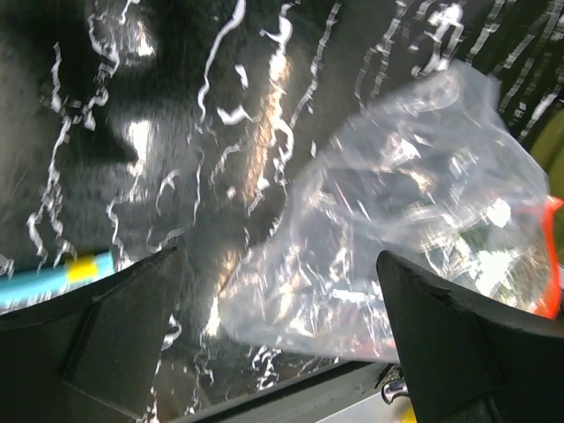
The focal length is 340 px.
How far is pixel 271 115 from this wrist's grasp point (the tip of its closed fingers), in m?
0.086

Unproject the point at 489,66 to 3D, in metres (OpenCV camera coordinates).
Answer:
(0.157, -0.113, 0.259)

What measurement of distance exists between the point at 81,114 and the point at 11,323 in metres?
0.106

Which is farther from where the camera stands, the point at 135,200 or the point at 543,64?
the point at 543,64

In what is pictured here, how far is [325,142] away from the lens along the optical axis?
222 mm

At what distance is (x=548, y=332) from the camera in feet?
0.211

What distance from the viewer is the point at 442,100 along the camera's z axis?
25.1 centimetres

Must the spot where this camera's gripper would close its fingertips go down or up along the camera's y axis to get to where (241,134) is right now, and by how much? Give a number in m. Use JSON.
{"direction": "up", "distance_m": 0.064}

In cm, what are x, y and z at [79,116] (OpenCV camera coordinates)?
(-8.7, -4.2, 14.6)

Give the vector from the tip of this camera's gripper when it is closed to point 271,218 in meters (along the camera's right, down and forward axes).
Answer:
(-0.006, -0.016, 0.089)

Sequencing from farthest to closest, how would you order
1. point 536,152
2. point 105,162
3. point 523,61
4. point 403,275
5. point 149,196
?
point 536,152
point 523,61
point 149,196
point 105,162
point 403,275

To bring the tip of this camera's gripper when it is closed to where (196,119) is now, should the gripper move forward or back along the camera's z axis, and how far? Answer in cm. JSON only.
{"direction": "forward", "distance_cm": 2.3}

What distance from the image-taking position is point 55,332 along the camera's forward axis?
6.9 cm

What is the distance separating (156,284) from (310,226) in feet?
0.509

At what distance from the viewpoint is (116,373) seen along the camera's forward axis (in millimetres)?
95

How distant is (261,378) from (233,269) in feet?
0.605

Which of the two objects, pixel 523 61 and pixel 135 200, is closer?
pixel 135 200

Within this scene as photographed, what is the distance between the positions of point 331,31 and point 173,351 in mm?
249

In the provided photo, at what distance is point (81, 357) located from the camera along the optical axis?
3.08 inches

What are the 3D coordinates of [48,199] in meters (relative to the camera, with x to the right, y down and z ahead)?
(-0.110, -0.007, 0.159)

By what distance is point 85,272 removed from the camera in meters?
0.185

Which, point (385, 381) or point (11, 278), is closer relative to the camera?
point (11, 278)

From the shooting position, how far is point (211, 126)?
17.8 cm

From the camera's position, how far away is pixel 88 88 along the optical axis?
0.465ft

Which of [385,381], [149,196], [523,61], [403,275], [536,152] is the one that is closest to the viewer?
[403,275]

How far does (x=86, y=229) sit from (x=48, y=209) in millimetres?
21

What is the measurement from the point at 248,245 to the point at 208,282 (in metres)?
0.039
